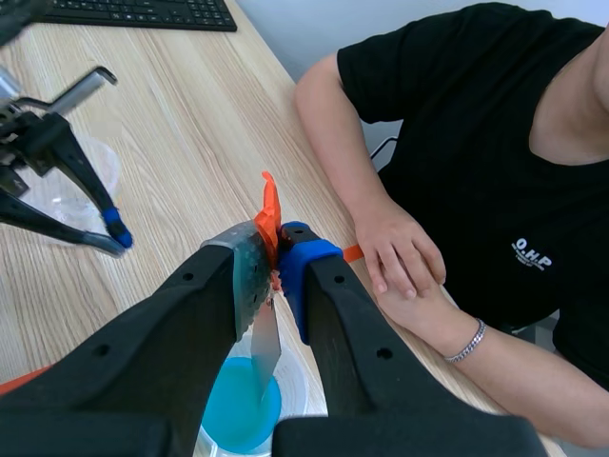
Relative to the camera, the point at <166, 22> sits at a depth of 62.6 centimetres.
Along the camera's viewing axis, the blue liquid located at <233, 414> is 34.0 centimetres out.
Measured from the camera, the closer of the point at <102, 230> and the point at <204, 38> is the point at <102, 230>.
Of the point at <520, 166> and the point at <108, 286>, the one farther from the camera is the point at <520, 166>.
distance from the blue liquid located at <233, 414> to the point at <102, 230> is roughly 23.7 centimetres
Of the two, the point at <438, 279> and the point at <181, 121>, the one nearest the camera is the point at <438, 279>.
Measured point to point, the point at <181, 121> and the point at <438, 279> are 41.0 centimetres apart.
